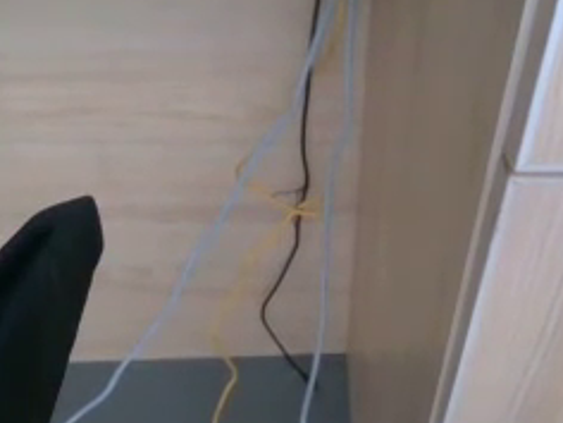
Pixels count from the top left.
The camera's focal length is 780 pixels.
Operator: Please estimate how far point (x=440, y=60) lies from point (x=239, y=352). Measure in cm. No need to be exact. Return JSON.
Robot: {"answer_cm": 79}
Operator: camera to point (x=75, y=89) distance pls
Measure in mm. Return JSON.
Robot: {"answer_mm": 866}
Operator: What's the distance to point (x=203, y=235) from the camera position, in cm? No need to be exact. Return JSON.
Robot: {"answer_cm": 101}
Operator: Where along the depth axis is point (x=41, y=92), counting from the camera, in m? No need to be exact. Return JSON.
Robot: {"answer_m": 0.87}
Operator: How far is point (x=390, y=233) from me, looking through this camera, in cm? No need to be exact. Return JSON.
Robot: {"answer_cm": 67}
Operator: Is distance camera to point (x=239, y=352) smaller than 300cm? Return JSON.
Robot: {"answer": true}
